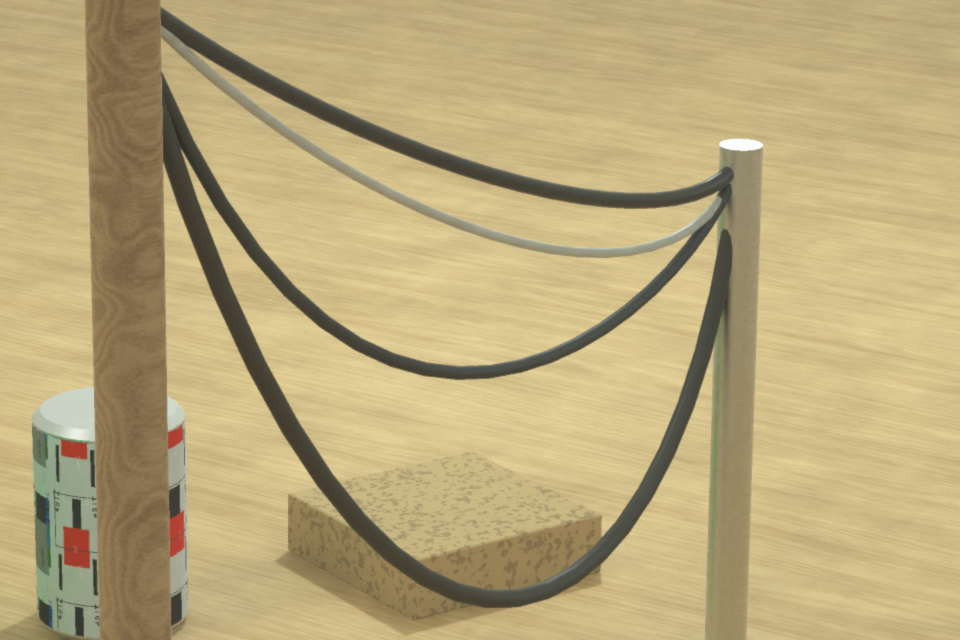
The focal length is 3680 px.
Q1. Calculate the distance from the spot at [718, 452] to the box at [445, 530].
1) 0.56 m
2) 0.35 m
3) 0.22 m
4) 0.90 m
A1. 2

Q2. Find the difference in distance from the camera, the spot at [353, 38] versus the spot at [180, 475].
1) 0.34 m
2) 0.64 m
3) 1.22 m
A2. 3

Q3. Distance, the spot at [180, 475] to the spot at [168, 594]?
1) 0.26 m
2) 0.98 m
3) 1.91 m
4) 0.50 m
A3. 4

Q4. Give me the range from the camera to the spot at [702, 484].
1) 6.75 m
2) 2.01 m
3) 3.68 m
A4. 2

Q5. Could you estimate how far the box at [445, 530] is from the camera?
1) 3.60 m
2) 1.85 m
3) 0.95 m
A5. 2

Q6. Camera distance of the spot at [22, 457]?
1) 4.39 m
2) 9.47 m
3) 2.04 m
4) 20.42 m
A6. 3

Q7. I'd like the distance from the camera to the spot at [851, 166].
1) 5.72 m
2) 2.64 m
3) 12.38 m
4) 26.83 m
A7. 2

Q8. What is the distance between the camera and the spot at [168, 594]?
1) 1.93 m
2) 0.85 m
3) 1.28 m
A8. 3

